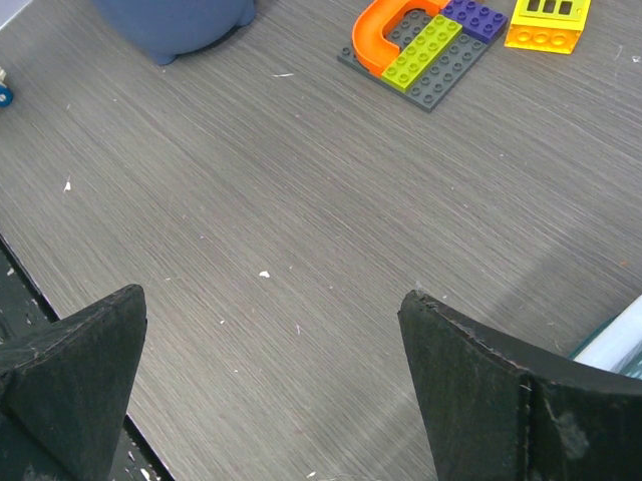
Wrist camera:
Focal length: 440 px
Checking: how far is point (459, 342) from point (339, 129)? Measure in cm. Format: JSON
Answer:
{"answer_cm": 40}
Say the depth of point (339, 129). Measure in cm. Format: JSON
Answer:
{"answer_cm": 47}
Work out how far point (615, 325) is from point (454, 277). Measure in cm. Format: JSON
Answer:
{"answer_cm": 17}
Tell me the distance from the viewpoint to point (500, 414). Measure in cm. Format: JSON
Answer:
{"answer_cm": 9}
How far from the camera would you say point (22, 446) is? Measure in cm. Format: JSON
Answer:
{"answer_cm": 7}
